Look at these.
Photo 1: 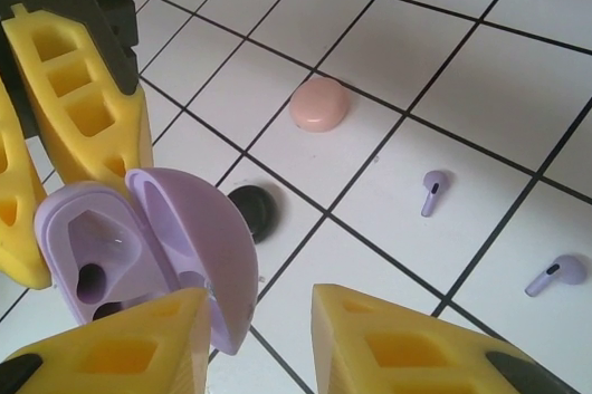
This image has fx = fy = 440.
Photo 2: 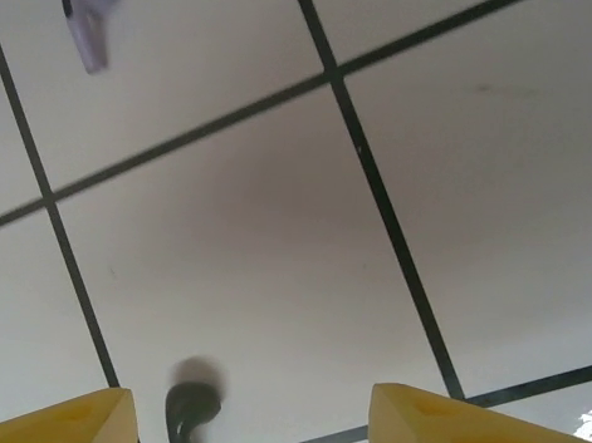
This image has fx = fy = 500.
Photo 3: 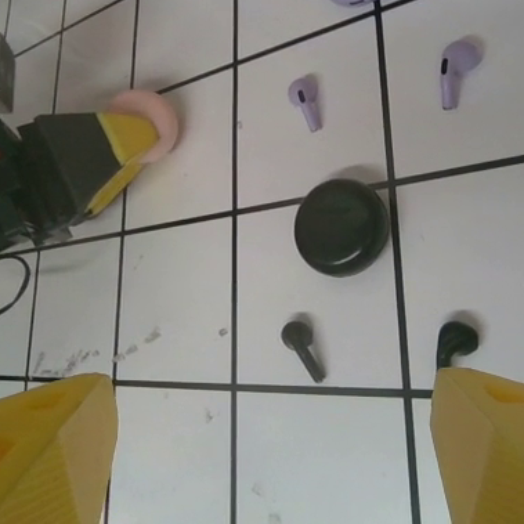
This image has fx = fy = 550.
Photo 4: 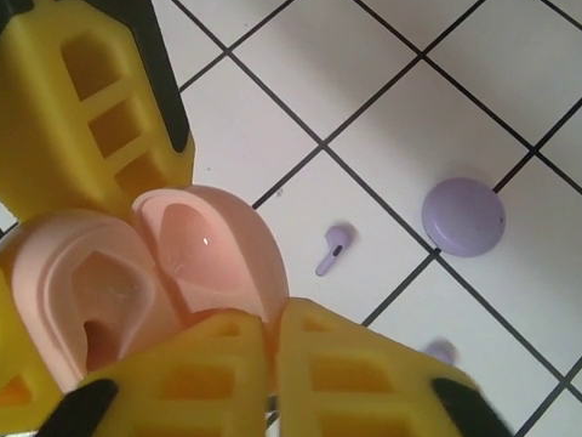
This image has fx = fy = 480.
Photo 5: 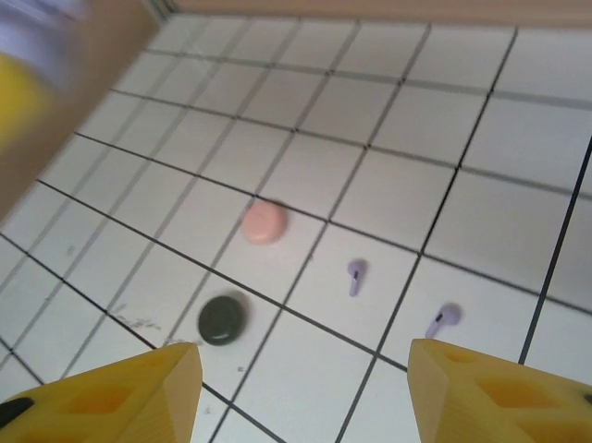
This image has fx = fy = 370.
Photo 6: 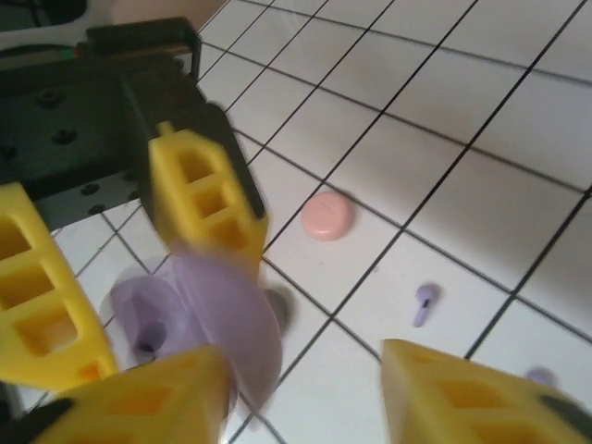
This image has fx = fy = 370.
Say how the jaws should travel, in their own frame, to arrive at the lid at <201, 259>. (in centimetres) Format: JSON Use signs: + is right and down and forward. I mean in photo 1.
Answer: {"right_cm": -1.2, "down_cm": -1.2, "forward_cm": 0.2}
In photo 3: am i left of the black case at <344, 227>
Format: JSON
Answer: {"estimate": true}
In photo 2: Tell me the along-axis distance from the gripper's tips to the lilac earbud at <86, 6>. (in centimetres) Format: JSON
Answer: {"estimate_cm": 9.6}
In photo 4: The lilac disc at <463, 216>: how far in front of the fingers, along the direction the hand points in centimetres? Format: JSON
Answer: {"estimate_cm": 17.4}
